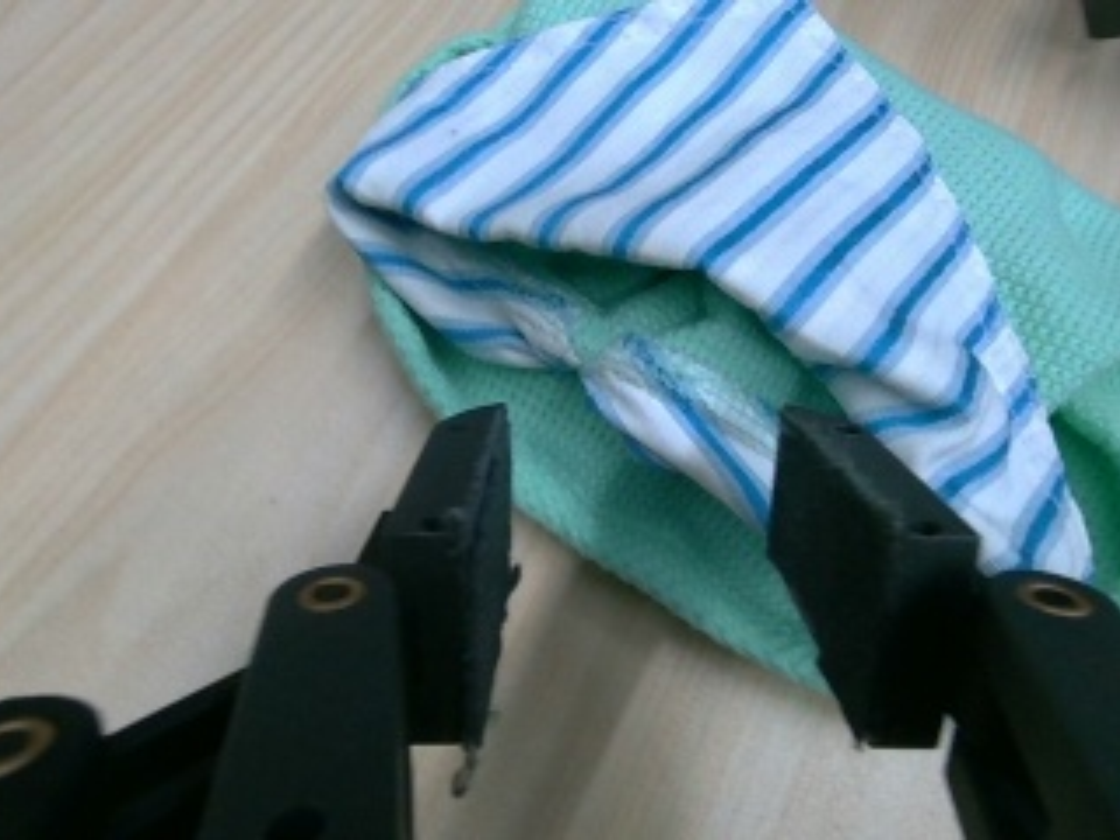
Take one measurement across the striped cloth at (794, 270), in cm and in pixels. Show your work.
Real size ≈ 12.0 cm
Edges: (448, 63), (1046, 422)
Size in pixels = √((1046 - 448)² + (422 - 63)²) = 697 px
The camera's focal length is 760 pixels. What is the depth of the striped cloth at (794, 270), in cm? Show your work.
Distance from the camera = focal length · real size / size in pixels = 760 · 12.0 / 697 = 13.1 cm
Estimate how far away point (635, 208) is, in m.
0.132
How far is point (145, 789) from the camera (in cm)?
6.0
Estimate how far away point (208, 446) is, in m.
0.142
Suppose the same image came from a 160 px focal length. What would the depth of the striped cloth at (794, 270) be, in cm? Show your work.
Distance from the camera = focal length · real size / size in pixels = 160 · 12.0 / 697 = 2.8 cm
